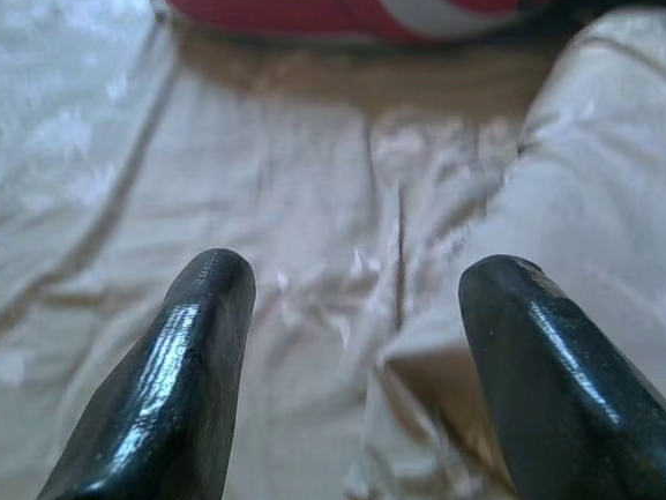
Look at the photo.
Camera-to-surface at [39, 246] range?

Close to 45.7 cm.

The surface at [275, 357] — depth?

Maybe 39.7 cm.

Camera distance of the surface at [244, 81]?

It's 64.1 cm away.

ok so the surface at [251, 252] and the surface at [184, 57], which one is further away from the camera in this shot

The surface at [184, 57], by depth.

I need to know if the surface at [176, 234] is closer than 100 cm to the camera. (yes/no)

yes

